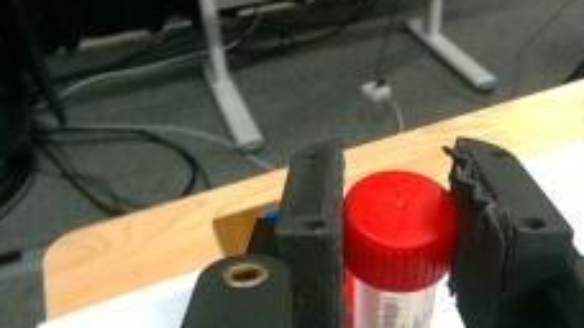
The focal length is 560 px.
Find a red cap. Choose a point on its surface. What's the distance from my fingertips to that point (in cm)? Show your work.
Where the fingertips would meet: pixel (396, 201), depth ≈ 11.2 cm
Red cap: pixel (400, 216), depth ≈ 9.2 cm
Ahead = object depth - fingertip depth = 9.2 - 11.2 = -2.0 cm
Right of the fingertips ≈ -0.1 cm
Down from the fingertips ≈ 0.1 cm
Straight-line distance = √(ahead² + right² + down²) = √((-2.0)² + (-0.1)² + 0.1²) = 2.0 cm
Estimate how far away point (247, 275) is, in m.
0.073
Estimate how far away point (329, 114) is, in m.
1.572
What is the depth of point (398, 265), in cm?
8.8
